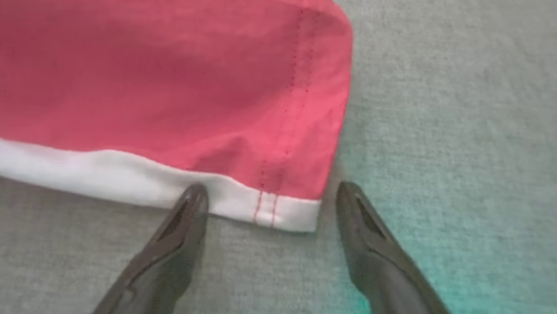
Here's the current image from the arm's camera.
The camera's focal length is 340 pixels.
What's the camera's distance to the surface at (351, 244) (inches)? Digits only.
3.4

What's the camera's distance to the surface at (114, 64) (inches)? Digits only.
3.9

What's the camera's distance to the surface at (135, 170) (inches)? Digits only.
3.8

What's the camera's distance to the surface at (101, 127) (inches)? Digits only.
4.0

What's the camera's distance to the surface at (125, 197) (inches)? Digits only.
3.8

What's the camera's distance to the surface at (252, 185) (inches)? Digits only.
3.9

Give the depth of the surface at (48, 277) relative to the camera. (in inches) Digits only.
3.5

